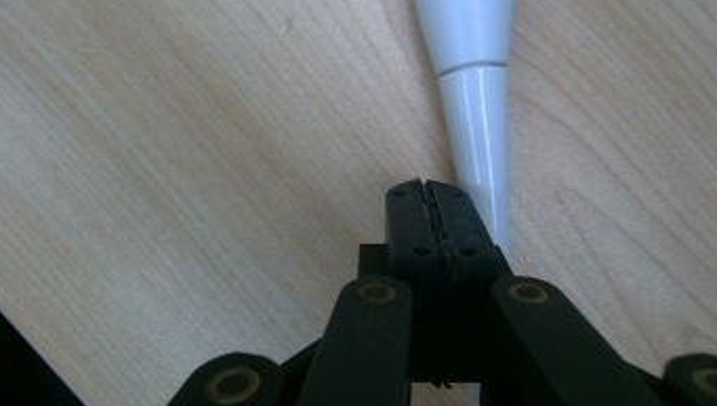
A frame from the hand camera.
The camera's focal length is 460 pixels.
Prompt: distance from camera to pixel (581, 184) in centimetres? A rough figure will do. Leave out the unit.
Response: 11

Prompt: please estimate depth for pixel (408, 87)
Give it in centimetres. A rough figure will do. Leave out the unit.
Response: 12

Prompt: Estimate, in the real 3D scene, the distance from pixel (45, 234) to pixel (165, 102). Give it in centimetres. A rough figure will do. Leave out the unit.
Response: 5

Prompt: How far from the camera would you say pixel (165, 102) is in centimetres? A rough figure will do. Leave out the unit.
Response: 12

